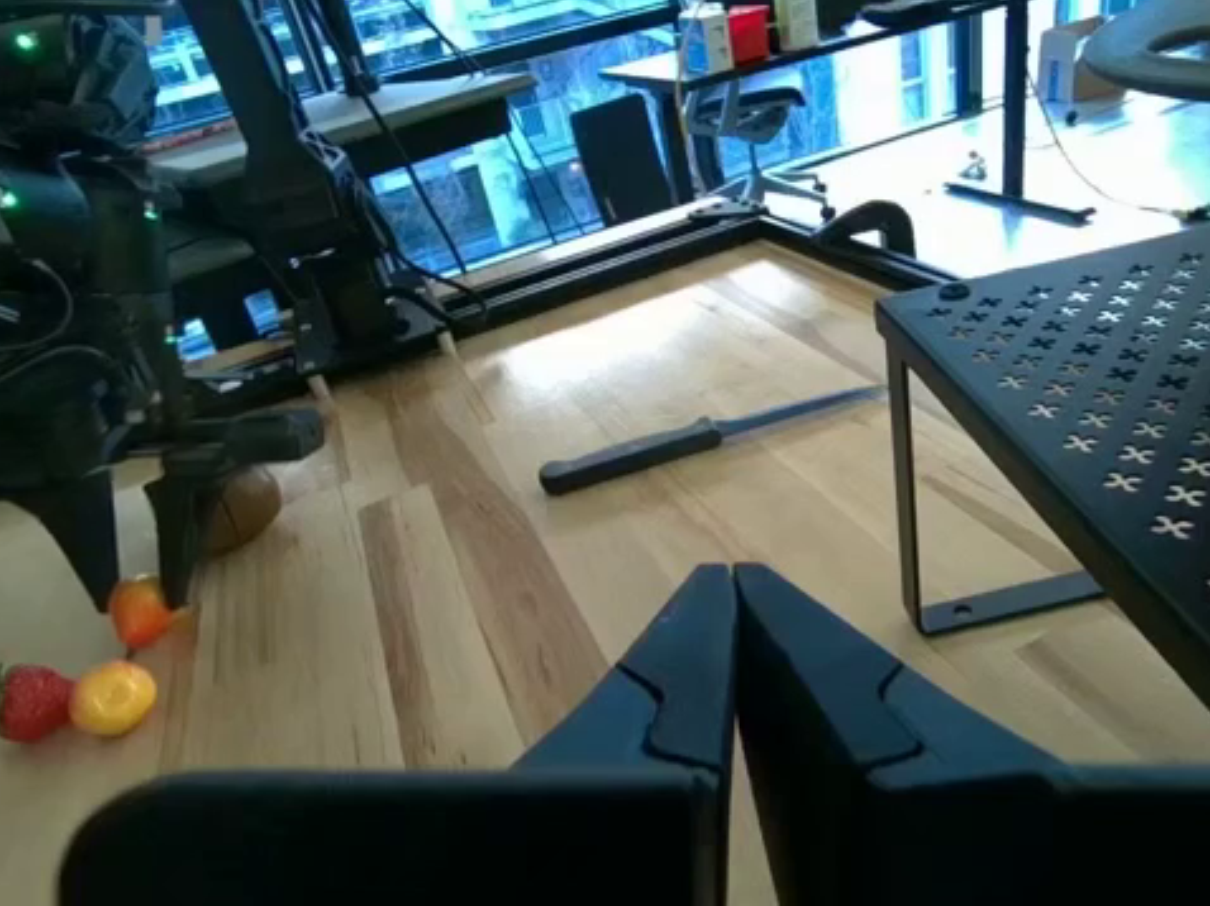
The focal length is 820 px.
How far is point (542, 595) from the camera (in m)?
0.391
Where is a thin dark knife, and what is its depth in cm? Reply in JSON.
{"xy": [644, 451], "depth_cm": 46.8}
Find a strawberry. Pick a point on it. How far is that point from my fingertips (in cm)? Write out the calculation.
Where the fingertips would meet: at (743, 590), depth ≈ 10.9 cm
Strawberry: at (31, 692), depth ≈ 36.2 cm
Ahead = object depth - fingertip depth = 36.2 - 10.9 = 25.3 cm
Right of the fingertips ≈ -29.4 cm
Down from the fingertips ≈ 9.0 cm
Straight-line distance = √(ahead² + right² + down²) = √(25.3² + (-29.4)² + 9.0²) = 39.8 cm
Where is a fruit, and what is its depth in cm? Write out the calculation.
Location: (117, 692)
Opposite edges: (112, 661), (112, 735)
Apparent size = 735 - 661 = 74 px
Physical size ≈ 3.1 cm
Distance from the camera = focal length · physical size / apparent size = 820 · 3.1 / 74 = 34.4 cm
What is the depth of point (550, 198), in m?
3.610
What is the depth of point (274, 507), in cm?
48.6
